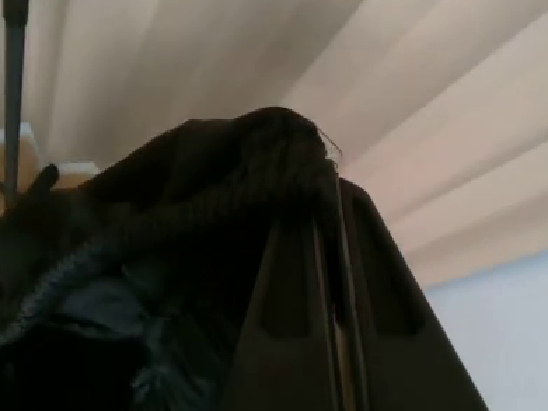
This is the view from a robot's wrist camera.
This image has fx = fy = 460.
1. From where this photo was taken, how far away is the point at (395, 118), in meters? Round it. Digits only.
0.79
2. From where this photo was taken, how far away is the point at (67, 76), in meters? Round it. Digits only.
0.95
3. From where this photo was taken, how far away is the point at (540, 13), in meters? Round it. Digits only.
0.57
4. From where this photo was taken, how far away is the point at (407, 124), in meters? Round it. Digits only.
0.79
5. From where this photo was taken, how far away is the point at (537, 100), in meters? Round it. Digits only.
0.68
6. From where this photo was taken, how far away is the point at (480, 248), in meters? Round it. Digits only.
1.01
